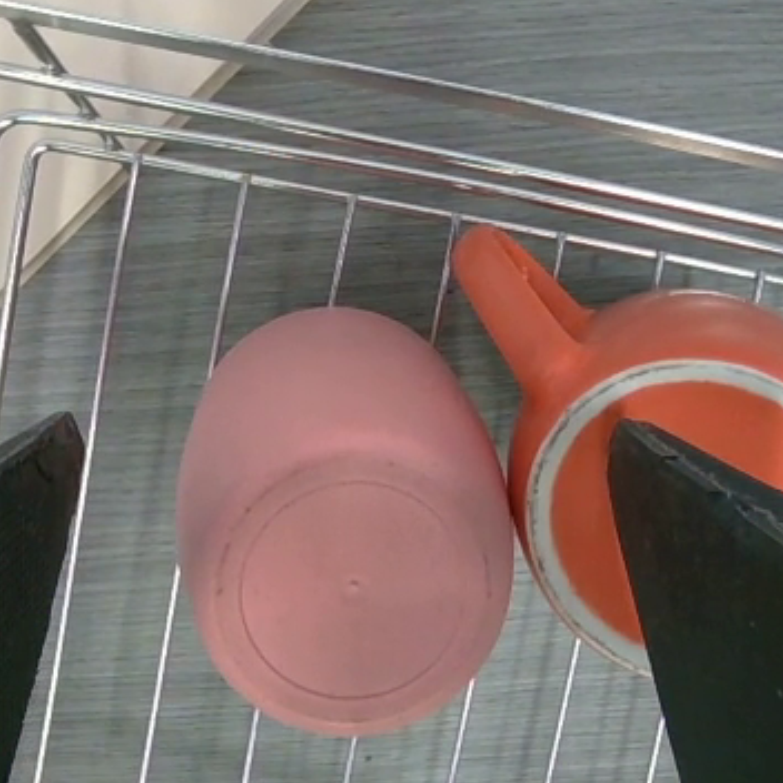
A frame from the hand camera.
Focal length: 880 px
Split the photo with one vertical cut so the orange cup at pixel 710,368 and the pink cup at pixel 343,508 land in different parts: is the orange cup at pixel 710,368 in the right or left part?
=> right
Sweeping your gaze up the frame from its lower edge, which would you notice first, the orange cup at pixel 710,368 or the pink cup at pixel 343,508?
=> the pink cup
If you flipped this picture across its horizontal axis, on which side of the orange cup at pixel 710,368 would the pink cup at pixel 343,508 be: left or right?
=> left
